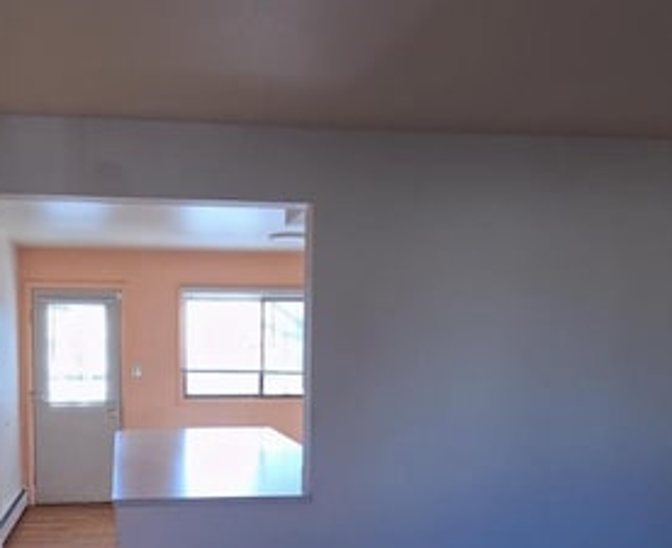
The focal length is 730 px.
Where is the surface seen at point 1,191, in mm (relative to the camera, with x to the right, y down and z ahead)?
(-1237, -294, 2655)

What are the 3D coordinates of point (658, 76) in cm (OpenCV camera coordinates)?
(99, -58, 253)

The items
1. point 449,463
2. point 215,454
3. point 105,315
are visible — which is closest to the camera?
point 449,463

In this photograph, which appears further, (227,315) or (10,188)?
(227,315)

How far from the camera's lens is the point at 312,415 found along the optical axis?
2.85 metres

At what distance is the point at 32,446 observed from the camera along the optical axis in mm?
6249

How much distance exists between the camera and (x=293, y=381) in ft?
23.0

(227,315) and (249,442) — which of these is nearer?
(249,442)

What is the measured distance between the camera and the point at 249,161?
2.89m

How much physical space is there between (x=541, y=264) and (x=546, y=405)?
58cm

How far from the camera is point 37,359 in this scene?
633cm

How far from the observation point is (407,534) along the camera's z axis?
2891 mm

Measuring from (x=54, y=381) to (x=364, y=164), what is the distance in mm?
4528

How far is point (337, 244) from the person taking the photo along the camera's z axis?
2937 millimetres

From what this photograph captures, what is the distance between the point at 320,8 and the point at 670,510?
2.55 m

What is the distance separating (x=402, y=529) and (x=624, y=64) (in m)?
1.80

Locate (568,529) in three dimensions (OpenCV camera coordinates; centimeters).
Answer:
(98, 109, 306)

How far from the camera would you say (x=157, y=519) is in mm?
2668

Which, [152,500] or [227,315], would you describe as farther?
[227,315]

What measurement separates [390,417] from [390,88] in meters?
1.23

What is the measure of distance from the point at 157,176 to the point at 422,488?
1617mm

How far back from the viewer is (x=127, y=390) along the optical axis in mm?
6485

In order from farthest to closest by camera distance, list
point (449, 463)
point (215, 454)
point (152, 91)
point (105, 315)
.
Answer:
point (105, 315), point (215, 454), point (449, 463), point (152, 91)
